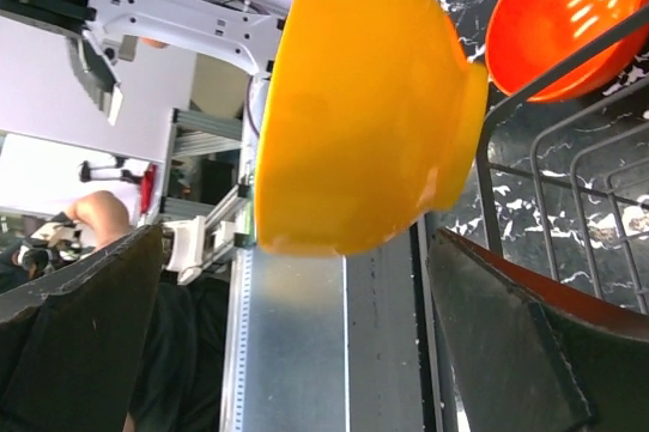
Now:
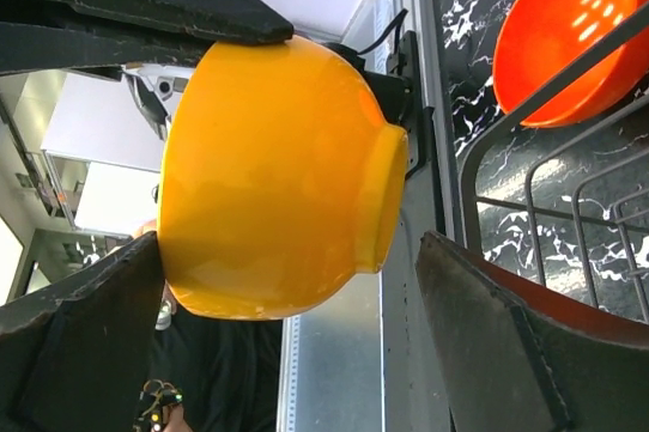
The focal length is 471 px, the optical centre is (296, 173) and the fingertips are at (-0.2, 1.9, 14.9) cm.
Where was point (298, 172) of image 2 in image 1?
[397, 105]
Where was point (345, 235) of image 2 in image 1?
[431, 178]
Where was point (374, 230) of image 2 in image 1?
[458, 174]
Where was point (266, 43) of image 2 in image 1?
out of view
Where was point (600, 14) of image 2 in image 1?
out of view
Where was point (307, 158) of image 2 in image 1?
[408, 93]
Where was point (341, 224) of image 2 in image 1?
[427, 166]
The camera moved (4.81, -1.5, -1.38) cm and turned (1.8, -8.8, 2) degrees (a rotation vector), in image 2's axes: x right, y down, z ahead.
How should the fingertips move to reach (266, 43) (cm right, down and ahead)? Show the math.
Match in image 1: out of view, so can't triangulate
Depth ≈ 14.6 cm
Right of the camera = (x − centre x) × depth ÷ focal length = (266 − 296) × 14.6 ÷ 471 = -0.9 cm
Down from the camera = (y − centre y) × depth ÷ focal length = (43 − 173) × 14.6 ÷ 471 = -4.0 cm
Offset = (right, down, depth) − fingertips = (-0.9, -4.0, 14.6) − (-0.2, 1.9, 14.9) = (-0.7, -5.9, -0.3) cm
Between the fingers? no
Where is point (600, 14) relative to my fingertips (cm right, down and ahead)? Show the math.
Match in image 1: out of view, so can't triangulate
Depth ≈ 29.3 cm
Right of the camera ≈ 19.2 cm
Down from the camera ≈ -10.0 cm
Offset = (right, down, depth) − fingertips = (19.2, -10.0, 29.3) − (-0.2, 1.9, 14.9) = (19.4, -11.9, 14.4) cm
Between the fingers? no
